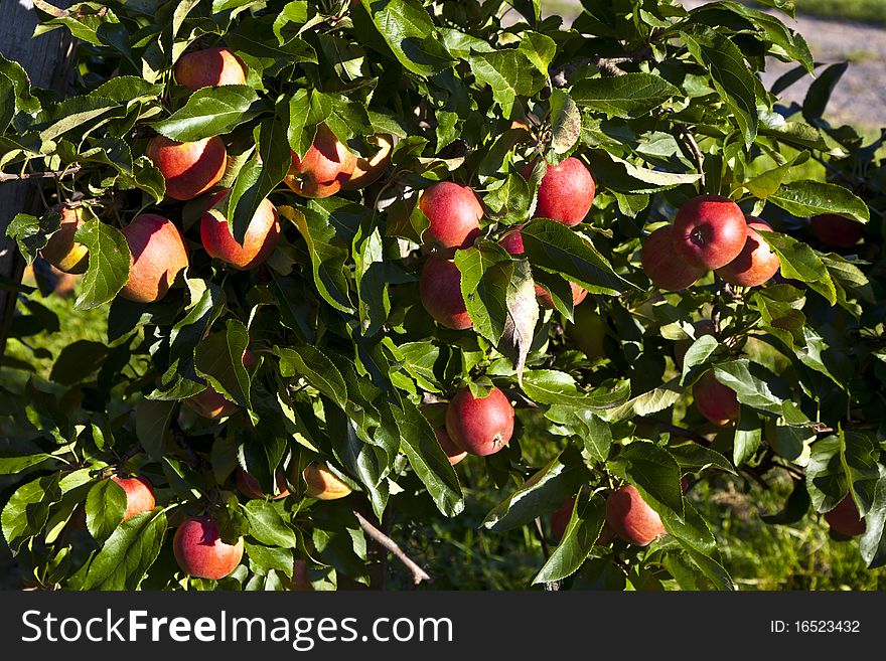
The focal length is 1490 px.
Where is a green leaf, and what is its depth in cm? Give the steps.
Position in the image: (540, 493)
Edges: (488, 528), (581, 463)
Size in the image = √((581 - 488)² + (528 - 463)²) = 113 px
Real size ≈ 10.1 cm
Depth = focal length · real size / size in the image = 1490 · 10.1 / 113 = 133.2 cm
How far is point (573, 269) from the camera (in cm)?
116.8
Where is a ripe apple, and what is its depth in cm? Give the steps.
Position in the image: (152, 258)
Edges: (146, 302), (158, 215)
Size in the image = √((158 - 146)² + (302 - 215)²) = 88 px
Real size ≈ 7.1 cm
Depth = focal length · real size / size in the image = 1490 · 7.1 / 88 = 120.2 cm
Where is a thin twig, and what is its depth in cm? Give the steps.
Position in the image: (393, 549)
Edges: (353, 513), (429, 581)
Size in the image = √((429 - 353)² + (581 - 513)²) = 102 px
Real size ≈ 11.0 cm
Depth = focal length · real size / size in the image = 1490 · 11.0 / 102 = 160.7 cm
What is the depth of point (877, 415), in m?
1.462
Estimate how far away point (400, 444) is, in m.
1.227
